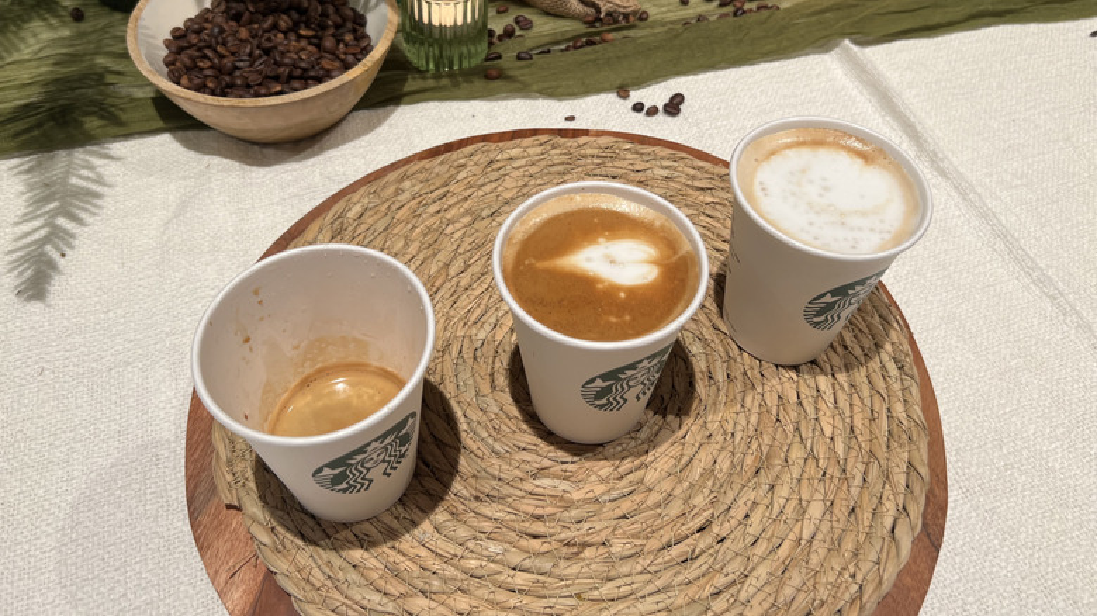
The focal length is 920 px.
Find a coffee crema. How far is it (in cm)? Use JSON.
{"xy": [599, 267], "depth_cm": 34.4}
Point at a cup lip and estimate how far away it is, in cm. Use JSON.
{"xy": [328, 435], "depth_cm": 28.9}
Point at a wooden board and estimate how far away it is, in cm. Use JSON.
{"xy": [265, 591], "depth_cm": 34.8}
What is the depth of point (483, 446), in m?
0.382
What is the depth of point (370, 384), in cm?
38.1
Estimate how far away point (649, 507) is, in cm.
36.5
